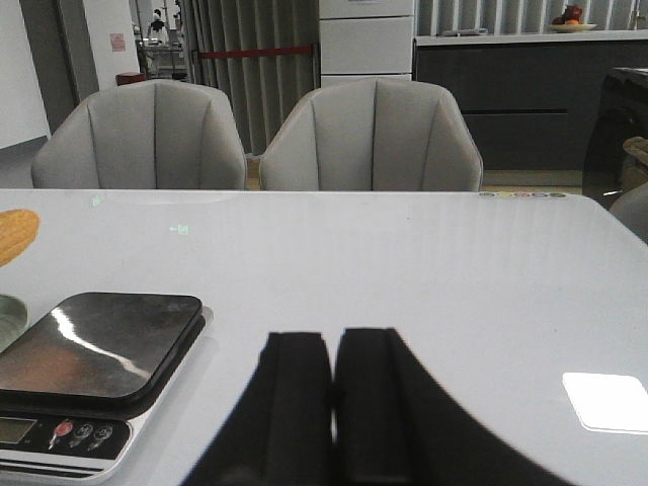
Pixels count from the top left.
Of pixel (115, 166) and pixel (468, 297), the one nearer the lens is pixel (468, 297).
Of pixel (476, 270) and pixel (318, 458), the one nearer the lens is pixel (318, 458).
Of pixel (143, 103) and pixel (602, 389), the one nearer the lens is pixel (602, 389).
